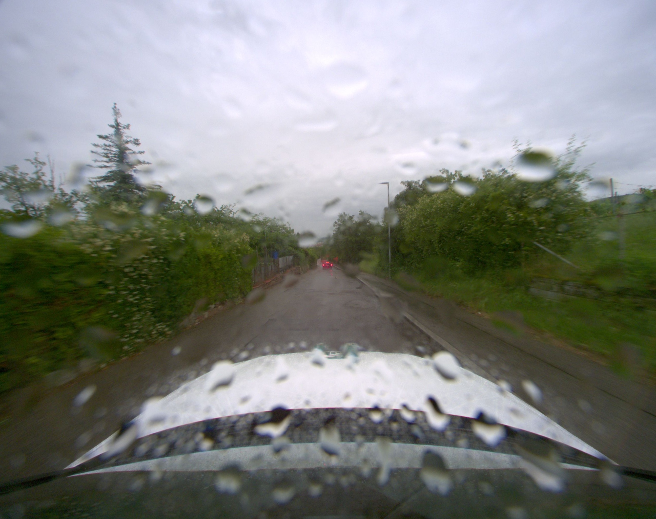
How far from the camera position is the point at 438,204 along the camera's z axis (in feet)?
29.0

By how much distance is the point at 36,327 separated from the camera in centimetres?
289

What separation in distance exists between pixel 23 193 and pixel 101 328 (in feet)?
35.0

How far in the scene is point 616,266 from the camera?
391cm

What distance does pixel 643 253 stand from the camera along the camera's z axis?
171 inches

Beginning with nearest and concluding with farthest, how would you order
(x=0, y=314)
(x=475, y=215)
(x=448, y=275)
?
(x=0, y=314), (x=475, y=215), (x=448, y=275)

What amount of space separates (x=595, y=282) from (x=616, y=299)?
420 mm

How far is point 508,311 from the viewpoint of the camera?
506 cm

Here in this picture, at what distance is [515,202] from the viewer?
611 cm

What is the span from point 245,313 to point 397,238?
1160cm

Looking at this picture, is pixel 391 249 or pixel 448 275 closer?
pixel 448 275

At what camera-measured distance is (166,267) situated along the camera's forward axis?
4.89 m

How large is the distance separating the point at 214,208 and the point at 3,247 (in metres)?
33.0

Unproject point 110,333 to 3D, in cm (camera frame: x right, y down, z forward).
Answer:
(-347, 116, 384)

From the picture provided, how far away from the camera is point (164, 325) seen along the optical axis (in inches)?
192

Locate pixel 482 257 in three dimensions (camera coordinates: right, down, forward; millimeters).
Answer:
(4465, -21, 7338)

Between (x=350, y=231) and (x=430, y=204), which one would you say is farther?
(x=350, y=231)

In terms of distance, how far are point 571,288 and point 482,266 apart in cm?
317

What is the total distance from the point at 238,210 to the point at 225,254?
29.1 m

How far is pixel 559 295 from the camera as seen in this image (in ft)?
15.8

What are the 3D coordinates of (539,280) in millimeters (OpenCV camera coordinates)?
(4474, 471, 5298)

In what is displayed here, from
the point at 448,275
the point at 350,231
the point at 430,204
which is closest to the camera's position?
the point at 448,275
